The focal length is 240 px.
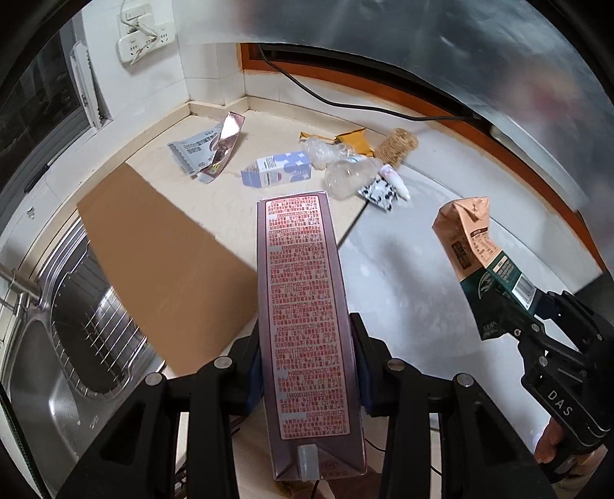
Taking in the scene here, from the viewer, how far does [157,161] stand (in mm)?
393

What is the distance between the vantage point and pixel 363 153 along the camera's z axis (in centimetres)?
38.8

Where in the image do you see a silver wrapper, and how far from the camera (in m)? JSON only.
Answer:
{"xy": [207, 150], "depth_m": 0.386}

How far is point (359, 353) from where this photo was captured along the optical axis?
85 mm

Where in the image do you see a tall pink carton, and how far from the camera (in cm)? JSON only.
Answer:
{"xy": [303, 307], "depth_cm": 9.2}

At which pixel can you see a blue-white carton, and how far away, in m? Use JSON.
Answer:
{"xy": [276, 171], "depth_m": 0.333}

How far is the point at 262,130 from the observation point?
0.440 metres

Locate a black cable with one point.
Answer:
(326,101)

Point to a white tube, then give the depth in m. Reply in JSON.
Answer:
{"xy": [397, 182], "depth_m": 0.347}

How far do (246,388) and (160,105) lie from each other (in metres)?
0.642

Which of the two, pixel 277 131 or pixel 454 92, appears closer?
pixel 454 92

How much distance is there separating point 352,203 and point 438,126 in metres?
0.207

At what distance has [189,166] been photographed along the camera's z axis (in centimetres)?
34.9

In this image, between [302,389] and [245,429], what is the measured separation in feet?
0.587

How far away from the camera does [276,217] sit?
10.9 cm

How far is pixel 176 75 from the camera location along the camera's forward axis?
0.387 metres

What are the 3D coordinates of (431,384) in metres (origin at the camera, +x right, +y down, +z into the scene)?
(0.043, 0.042, 0.065)

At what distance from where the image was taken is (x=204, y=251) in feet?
0.946

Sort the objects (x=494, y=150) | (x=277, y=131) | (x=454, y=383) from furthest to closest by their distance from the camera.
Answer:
(x=277, y=131) > (x=494, y=150) > (x=454, y=383)

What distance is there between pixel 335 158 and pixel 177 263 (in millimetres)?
286

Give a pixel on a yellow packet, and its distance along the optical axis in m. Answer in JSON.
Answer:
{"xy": [353, 142], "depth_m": 0.377}

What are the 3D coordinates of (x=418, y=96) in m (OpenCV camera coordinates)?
(0.183, -0.265, 0.282)

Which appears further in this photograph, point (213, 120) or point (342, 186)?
point (213, 120)
